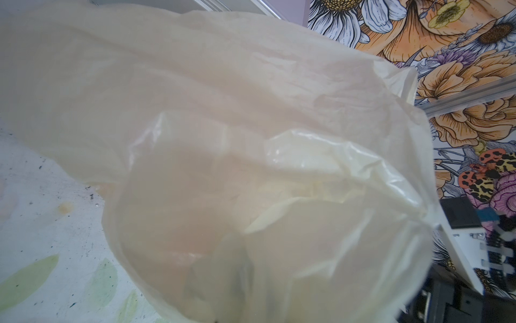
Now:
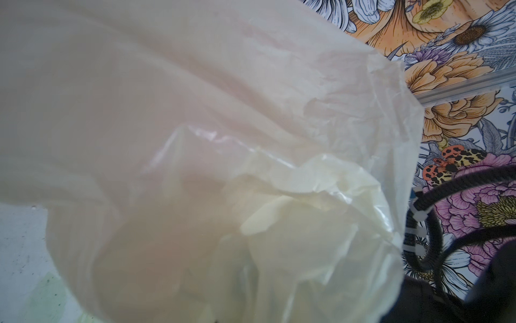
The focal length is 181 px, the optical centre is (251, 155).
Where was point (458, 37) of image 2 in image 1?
[482, 36]
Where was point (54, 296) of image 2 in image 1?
[109, 278]
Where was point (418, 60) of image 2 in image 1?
[440, 63]
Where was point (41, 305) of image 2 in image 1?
[100, 284]
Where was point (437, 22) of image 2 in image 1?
[455, 24]
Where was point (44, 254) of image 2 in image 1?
[103, 243]
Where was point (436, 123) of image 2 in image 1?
[470, 126]
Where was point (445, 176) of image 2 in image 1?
[486, 183]
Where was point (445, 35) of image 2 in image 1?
[467, 36]
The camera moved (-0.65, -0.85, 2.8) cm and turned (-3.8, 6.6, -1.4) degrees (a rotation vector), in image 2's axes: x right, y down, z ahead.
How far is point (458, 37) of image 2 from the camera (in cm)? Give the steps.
In image 1: (482, 36)
Lens distortion: small, but non-square pixels can throw off triangulation
Depth by eye: about 46.9 cm
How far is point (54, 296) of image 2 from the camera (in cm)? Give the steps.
In image 1: (109, 278)
Lens distortion: small, but non-square pixels can throw off triangulation
Depth by eye: about 17.1 cm
